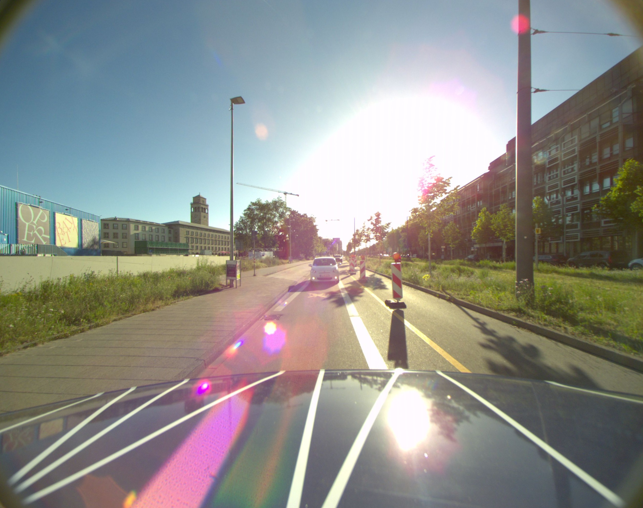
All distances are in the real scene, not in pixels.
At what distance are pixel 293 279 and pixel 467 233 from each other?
215ft

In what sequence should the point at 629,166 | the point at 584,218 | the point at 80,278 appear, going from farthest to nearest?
the point at 584,218 > the point at 629,166 > the point at 80,278

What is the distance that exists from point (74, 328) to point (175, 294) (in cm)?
366

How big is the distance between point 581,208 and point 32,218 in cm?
6821

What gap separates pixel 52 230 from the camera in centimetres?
2764

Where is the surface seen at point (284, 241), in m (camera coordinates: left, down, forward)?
(12.53, -4.28, 75.57)

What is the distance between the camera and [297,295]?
9788 mm

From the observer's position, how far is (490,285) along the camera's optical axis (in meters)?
8.94

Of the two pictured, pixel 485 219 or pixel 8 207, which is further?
pixel 485 219

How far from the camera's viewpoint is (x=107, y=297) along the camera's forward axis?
20.9 feet

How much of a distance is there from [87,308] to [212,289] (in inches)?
183

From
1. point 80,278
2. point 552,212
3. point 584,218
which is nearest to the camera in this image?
point 80,278

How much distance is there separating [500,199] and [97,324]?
66697 millimetres

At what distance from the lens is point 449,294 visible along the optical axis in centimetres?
778

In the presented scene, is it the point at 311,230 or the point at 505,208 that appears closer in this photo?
the point at 505,208

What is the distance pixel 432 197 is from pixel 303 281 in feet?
29.4

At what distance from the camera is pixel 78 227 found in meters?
32.3

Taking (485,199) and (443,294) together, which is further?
(485,199)

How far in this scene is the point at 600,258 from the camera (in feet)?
68.2

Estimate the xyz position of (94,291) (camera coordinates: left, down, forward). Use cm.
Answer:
(742, 121, 740)

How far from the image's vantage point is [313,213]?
7061 cm

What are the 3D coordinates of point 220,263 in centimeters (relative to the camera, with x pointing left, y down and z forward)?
(896, 80, 2009)

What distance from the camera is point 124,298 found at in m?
6.78
